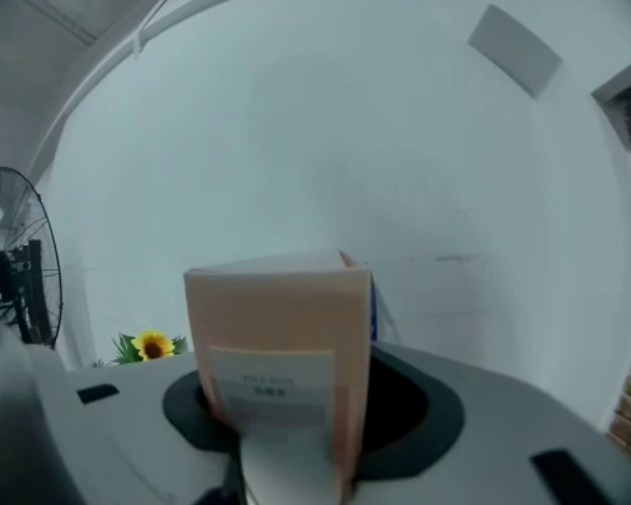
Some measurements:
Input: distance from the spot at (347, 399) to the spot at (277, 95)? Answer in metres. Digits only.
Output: 0.46
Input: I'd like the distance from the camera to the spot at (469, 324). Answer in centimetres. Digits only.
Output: 27
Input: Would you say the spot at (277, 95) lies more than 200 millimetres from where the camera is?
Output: Yep
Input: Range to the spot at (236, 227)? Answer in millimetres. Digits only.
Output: 320
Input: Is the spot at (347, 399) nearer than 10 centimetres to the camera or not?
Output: Yep
